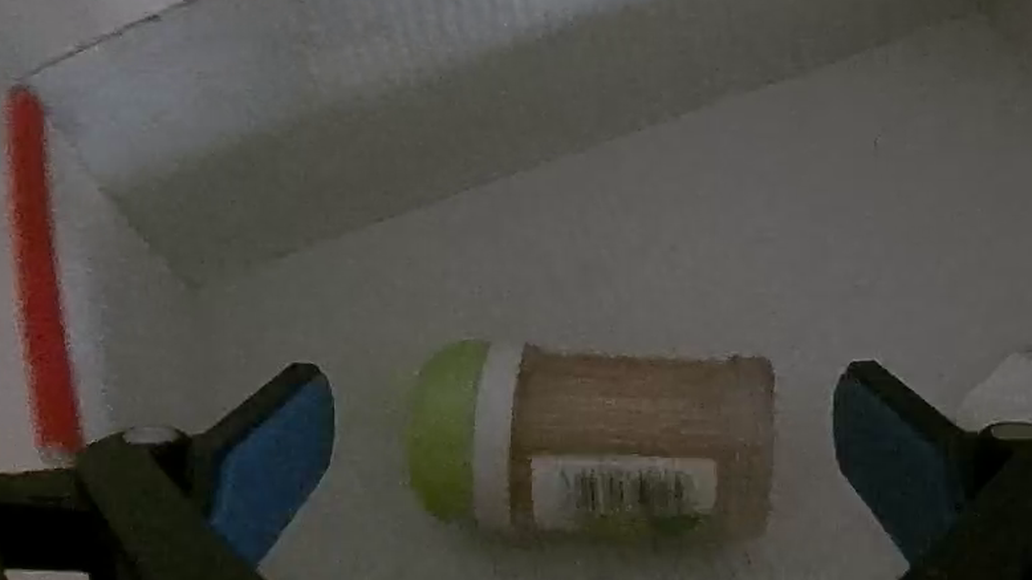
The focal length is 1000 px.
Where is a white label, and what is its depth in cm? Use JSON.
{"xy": [569, 489], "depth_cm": 20.1}
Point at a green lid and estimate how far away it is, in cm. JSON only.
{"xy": [445, 393], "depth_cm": 20.8}
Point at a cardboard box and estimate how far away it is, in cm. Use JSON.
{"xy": [930, 81], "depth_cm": 29.5}
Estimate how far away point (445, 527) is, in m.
0.23
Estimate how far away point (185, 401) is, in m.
0.23
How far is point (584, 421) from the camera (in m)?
0.20
